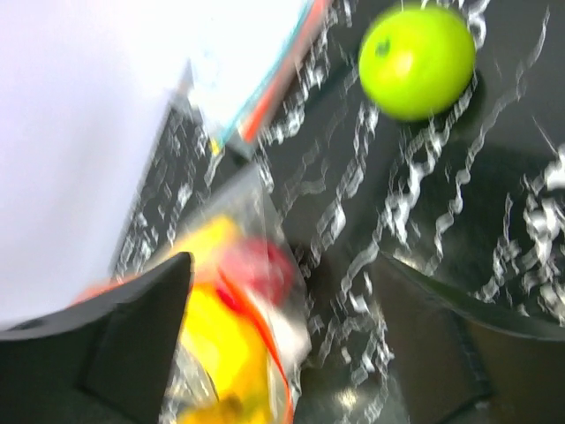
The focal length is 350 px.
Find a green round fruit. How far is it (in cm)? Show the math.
Pixel: (418, 60)
Opposite edges: (357, 62), (474, 62)
Span in pixels = 474 - 357 = 117 px
Real span ≈ 8.3 cm
Distance = focal length · real span / span in pixels = 350 · 8.3 / 117 = 24.8 cm
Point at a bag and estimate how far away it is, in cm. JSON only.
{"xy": [229, 327], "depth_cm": 32.7}
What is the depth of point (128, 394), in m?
0.090
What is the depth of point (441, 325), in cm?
8.6
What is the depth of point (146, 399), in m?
0.102
